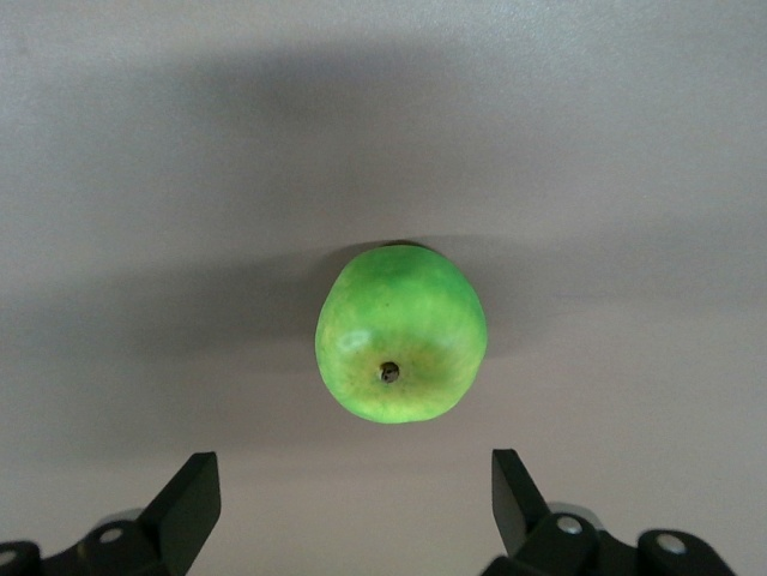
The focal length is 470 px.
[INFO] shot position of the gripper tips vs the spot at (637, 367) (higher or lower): lower
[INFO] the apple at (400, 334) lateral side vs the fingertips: right
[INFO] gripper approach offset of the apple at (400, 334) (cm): 3.2
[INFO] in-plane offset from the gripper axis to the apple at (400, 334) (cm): 1.7 to the right, 3.8 up
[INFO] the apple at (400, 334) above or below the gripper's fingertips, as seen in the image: above
